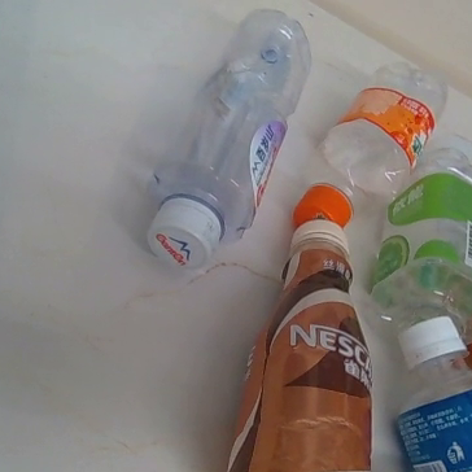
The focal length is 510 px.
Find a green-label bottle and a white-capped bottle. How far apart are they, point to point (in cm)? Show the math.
Green-label bottle: pixel (440, 227), depth ~ 28.7 cm
White-capped bottle: pixel (226, 143), depth ~ 24.3 cm
Offset across the image ~ 12.6 cm
Depth offset = 28.7 - 24.3 = 4.4 cm
Distance = sqrt(offset across the image**2 + depth offset**2) = sqrt(12.6**2 + 4.4**2) = 13.3 cm
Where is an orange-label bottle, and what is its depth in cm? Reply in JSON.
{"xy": [394, 118], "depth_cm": 31.4}
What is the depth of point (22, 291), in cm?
22.6
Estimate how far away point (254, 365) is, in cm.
22.4
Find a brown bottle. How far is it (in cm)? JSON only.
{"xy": [304, 402], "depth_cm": 19.7}
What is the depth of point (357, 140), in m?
0.30
